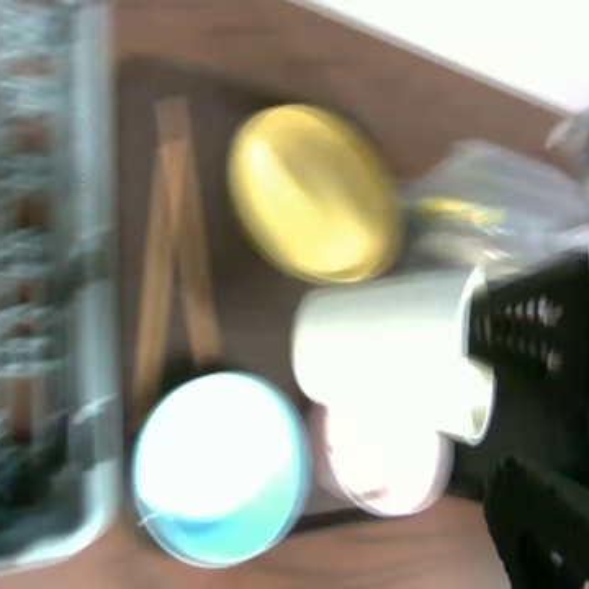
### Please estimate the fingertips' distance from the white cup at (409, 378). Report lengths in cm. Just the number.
20.4

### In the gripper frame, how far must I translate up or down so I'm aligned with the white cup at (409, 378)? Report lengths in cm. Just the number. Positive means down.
8.8

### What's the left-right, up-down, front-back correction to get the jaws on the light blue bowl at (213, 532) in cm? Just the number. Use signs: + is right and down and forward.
(-1.1, 23.7, 18.6)

